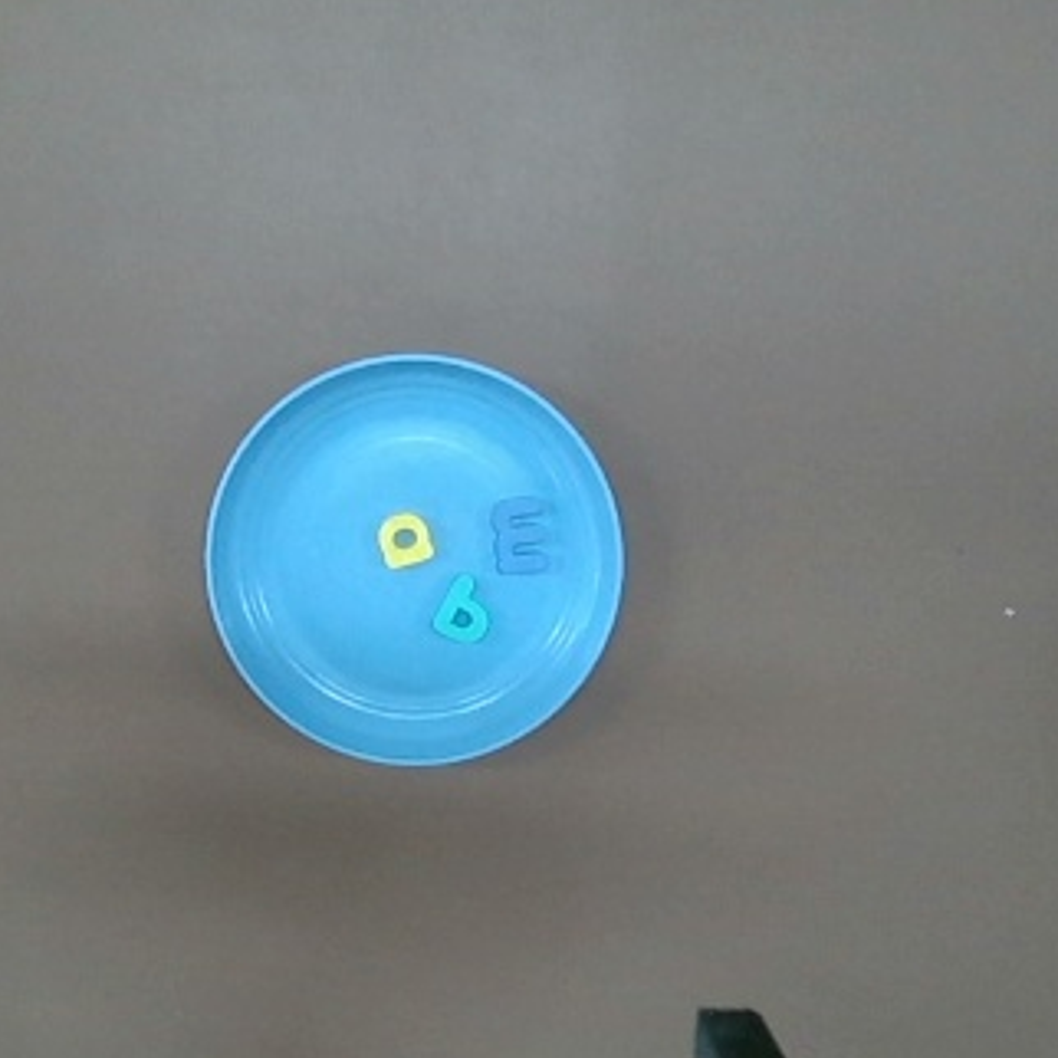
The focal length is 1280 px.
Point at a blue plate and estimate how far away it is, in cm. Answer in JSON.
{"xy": [412, 543], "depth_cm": 61.7}
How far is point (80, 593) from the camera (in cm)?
63.3
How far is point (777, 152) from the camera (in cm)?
59.4
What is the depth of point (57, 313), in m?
0.611
